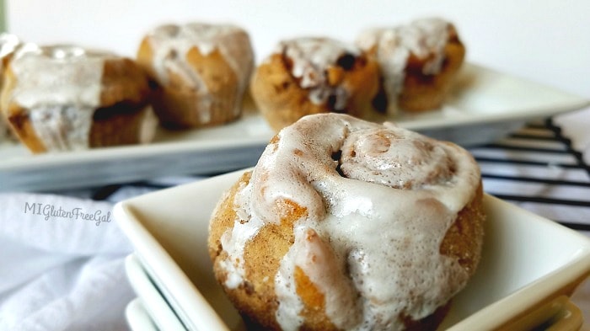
quick q: the glazed cinnamon roll seen at column 350, row 227 farther from cam than the cinnamon roll seen at column 313, row 81? Return a boolean.
Answer:
false
From where this photo was taken, how far away is point column 116, row 181?
Answer:
roughly 37 centimetres
Along the viewing direction, how far away is point column 383, row 164?
Answer:
roughly 26 centimetres
I'd like the distance from the camera to point column 97, row 216.
Answer:
roughly 34 centimetres
What's the camera's distance to point column 517, row 218?
Answer:
roughly 28 centimetres
